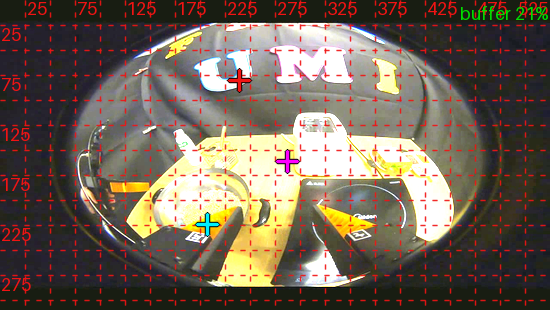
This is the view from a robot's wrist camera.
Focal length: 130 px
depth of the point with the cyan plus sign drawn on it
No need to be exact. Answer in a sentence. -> The range from the camera to the point with the cyan plus sign drawn on it is 9 centimeters.
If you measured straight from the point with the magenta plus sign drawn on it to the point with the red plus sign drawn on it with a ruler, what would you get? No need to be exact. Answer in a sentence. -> The real-world distance between the point with the magenta plus sign drawn on it and the point with the red plus sign drawn on it is approximately 58 centimeters.
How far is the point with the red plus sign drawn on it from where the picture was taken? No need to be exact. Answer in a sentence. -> From where the picture was taken, the point with the red plus sign drawn on it is about 55 centimeters away.
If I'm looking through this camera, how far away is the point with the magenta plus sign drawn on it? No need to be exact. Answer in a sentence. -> The distance between the lens and the point with the magenta plus sign drawn on it is 47 centimeters.
